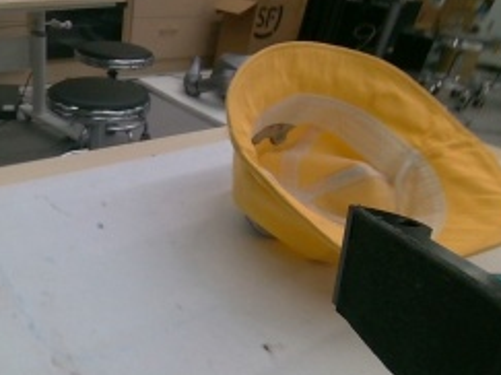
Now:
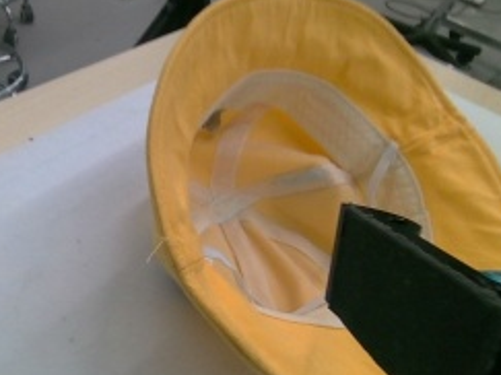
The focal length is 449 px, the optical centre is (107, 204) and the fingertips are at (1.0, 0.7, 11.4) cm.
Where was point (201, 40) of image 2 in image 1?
[262, 63]
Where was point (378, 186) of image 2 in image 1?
[405, 180]
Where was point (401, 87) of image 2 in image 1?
[418, 114]
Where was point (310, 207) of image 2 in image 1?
[353, 195]
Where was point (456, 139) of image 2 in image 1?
[465, 147]
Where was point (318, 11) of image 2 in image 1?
[347, 60]
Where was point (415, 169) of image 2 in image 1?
[433, 167]
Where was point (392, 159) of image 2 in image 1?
[415, 161]
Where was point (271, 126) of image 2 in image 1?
[324, 144]
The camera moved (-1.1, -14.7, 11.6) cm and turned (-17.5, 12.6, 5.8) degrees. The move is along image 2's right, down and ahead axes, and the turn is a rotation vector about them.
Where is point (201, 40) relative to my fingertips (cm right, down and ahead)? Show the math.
Same point in image 1: (262, 63)
Lens distortion: small
Corrected for the turn = (262, 63) rotated by (17.5, -12.6, -5.8) degrees = (149, -110)
Parallax in y = -110 - 40 = -150 px
Pixels from centre = -110 - 204 = -314 px
Depth = (focal length × move down - pixels from centre × move ahead) / parallax = (449 × (-14.7) - (-314) × 11.6) / (-150) = (-6600.3 - (-3642.4)) / (-150) = -2957.9 / (-150) = 19.7 cm
Right of the camera = (x - centre x) × depth / focal length = (201 - 107) × 19.7 / 449 = 4.1 cm
Down from the camera = (y - centre y) × depth / focal length = (40 - 204) × 19.7 / 449 = -7.2 cm
Offset = (right, down, depth) - fingertips = (4.1, -7.2, 19.7) - (1.0, 0.7, 11.4) = (3.1, -7.9, 8.3) cm
Between the fingers? no
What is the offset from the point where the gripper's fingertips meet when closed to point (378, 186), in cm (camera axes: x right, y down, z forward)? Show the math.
Same point in image 1: (405, 180)
Lens distortion: small
Corrected for the turn = (405, 180) rotated by (17.5, -12.6, -5.8) degrees = (284, 22)
Parallax in y = 22 - 186 = -164 px
Pixels from centre = 22 - 204 = -182 px
Depth = (focal length × move down - pixels from centre × move ahead) / parallax = (449 × (-14.7) - (-182) × 11.6) / (-164) = (-6600.3 - (-2111.2)) / (-164) = -4489.1 / (-164) = 27.4 cm
Right of the camera ≈ 16.7 cm
Down from the camera ≈ -1.1 cm
Offset = (right, down, depth) - fingertips = (16.7, -1.1, 27.4) - (1.0, 0.7, 11.4) = (15.7, -1.8, 16.0) cm
Between the fingers? no
